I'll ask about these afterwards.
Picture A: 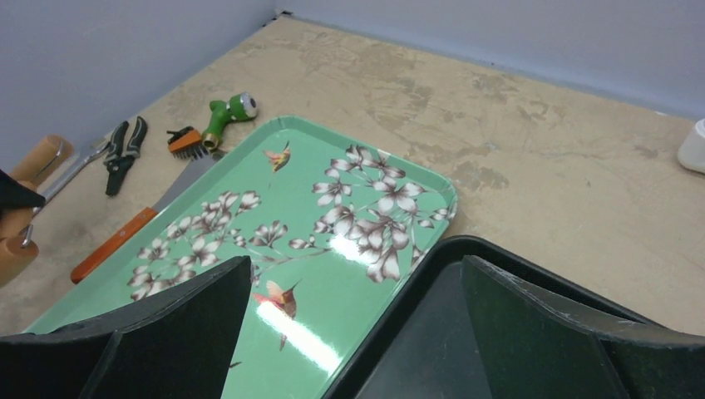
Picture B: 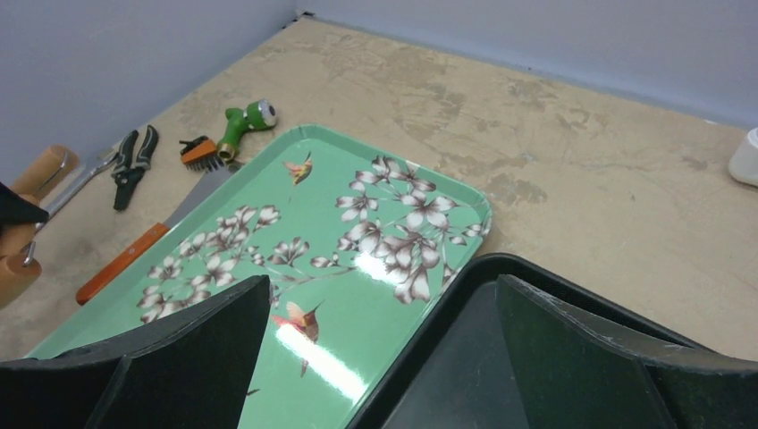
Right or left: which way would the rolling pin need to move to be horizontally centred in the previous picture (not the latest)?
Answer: right
